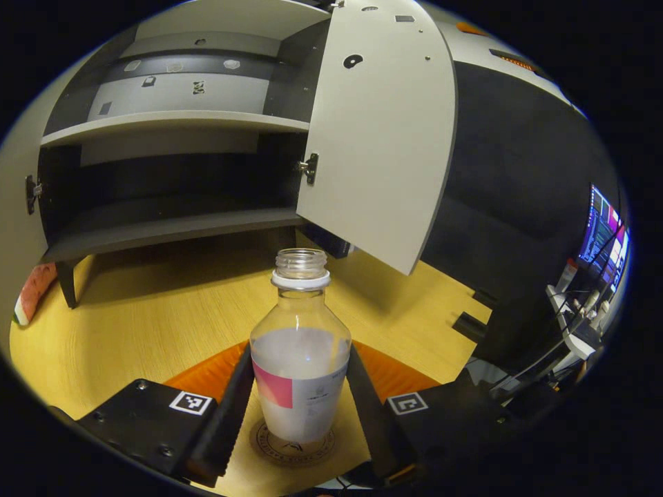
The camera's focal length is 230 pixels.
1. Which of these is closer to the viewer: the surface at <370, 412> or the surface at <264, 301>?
the surface at <370, 412>
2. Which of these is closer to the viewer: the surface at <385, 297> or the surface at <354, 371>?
the surface at <354, 371>
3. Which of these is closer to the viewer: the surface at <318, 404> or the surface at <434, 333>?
the surface at <318, 404>
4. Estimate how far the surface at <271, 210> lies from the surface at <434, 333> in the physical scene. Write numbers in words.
forty centimetres
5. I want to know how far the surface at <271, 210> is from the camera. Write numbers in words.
thirty-nine centimetres
